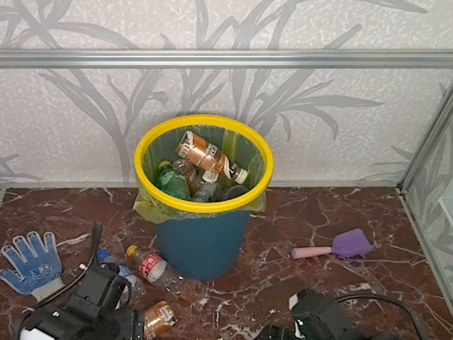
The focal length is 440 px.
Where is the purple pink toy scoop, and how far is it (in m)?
(349, 244), 1.103 m
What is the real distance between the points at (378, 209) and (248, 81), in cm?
50.9
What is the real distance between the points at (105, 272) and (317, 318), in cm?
31.3
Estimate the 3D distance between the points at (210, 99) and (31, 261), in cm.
59.8
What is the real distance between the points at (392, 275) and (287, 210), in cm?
30.7
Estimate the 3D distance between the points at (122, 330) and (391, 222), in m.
0.802
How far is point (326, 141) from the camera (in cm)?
118.1
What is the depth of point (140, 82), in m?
1.044
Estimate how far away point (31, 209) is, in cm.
119.7
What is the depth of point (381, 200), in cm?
122.4
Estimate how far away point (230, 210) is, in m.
0.803
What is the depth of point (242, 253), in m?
1.094
